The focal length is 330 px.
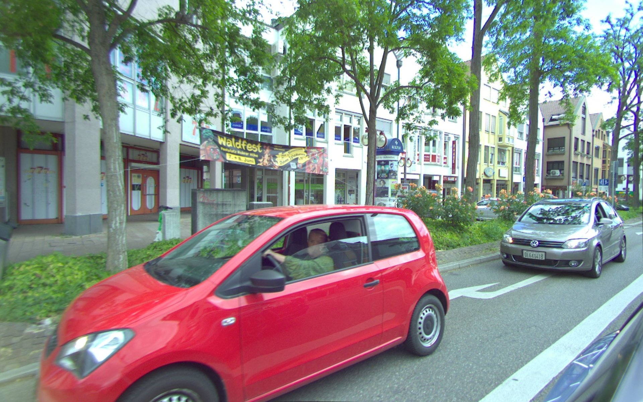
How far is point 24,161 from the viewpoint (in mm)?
11503

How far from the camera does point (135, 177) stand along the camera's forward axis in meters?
16.3

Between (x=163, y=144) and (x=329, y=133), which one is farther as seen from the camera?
(x=329, y=133)

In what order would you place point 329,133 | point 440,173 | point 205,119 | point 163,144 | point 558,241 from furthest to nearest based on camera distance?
1. point 440,173
2. point 329,133
3. point 163,144
4. point 205,119
5. point 558,241

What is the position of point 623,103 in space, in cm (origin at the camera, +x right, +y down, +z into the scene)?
(2439, -722, 2649)

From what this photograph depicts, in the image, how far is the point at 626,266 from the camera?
7433 mm

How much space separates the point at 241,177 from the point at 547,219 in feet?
67.4

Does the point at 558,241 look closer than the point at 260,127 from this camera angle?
Yes

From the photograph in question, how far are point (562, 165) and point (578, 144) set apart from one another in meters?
3.76

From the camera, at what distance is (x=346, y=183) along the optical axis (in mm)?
26581

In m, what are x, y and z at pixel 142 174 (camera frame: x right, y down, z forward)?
(-8.79, -1.11, 16.76)

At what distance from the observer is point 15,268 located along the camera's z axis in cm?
470

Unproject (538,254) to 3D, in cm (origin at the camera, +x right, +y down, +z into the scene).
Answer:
(447, 112, 673)

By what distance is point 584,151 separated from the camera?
4835 centimetres

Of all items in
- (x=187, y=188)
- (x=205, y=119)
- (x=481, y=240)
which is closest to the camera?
(x=205, y=119)

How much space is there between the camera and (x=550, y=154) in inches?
1901

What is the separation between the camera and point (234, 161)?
6373 mm

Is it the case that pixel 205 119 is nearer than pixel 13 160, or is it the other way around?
pixel 205 119

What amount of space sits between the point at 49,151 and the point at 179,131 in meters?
4.62

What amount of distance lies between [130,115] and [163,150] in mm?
2068

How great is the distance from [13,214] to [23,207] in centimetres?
42

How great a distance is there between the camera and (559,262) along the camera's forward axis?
655 centimetres

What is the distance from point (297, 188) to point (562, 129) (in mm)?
43872
